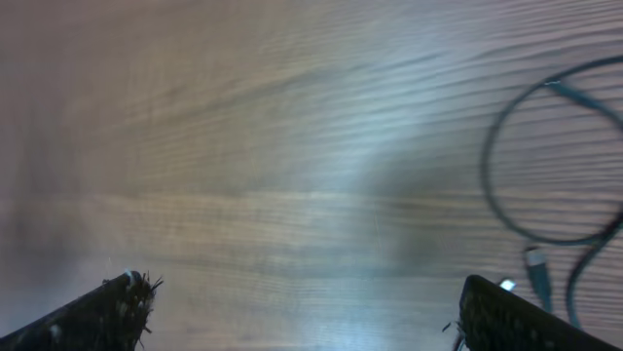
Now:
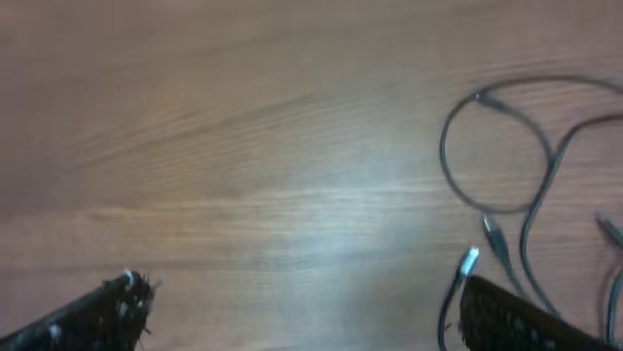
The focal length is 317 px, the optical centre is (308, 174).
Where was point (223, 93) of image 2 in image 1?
[210, 62]
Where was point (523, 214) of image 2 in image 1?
[583, 246]
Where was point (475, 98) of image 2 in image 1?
[547, 85]
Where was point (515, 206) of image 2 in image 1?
[574, 236]
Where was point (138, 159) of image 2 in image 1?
[128, 143]
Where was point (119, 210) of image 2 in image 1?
[119, 198]
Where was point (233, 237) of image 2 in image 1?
[235, 238]
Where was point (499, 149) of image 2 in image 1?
[567, 160]
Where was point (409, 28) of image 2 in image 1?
out of view
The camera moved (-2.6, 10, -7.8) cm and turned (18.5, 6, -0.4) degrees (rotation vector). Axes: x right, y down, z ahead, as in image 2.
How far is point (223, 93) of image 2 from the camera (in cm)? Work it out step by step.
Match in image 1: (210, 62)
Lens distortion: small
With the camera's turn undone = (210, 62) rotated by (-18.5, -6, 0.4) degrees = (180, 166)
Parallax in y = 166 - 93 = 73 px
Pixels from centre = 166 - 174 = -8 px
Depth = (focal length * move down - pixels from centre * move ahead) / parallax = (317 * 10 - (-8) * (-7.8)) / 73 = (3170 - 62.4) / 73 = 3107.6 / 73 = 42.6 cm
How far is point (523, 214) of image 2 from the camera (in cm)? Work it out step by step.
Match in image 1: (583, 246)
Lens distortion: small
With the camera's turn undone = (583, 246) rotated by (-18.5, -6, 0.4) degrees = (560, 357)
Parallax in y = 357 - 214 = 143 px
Pixels from centre = 357 - 174 = 183 px
Depth = (focal length * move down - pixels from centre * move ahead) / parallax = (317 * 10 - 183 * (-7.8)) / 143 = (3170 - (-1427.4)) / 143 = 4597.4 / 143 = 32.1 cm
